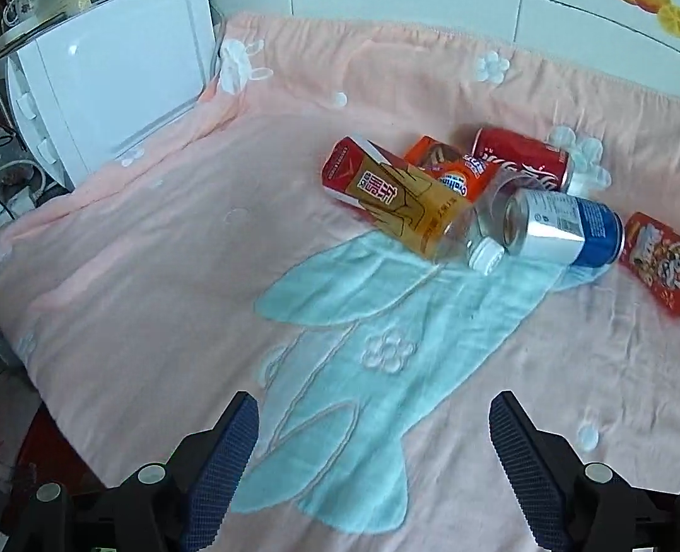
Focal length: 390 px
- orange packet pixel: (448, 167)
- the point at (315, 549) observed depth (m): 0.193
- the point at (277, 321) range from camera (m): 0.311
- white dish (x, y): no white dish visible
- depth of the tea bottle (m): 0.316
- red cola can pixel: (523, 164)
